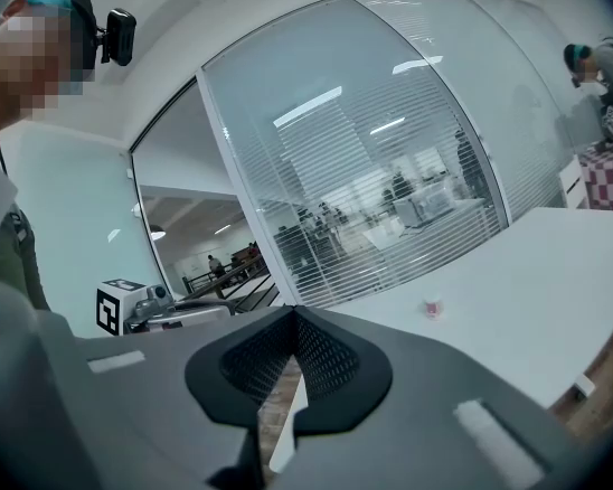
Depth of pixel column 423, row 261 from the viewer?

Roughly 24.1in.

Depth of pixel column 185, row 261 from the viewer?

Roughly 115.2in.

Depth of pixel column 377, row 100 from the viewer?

Roughly 20.5in.

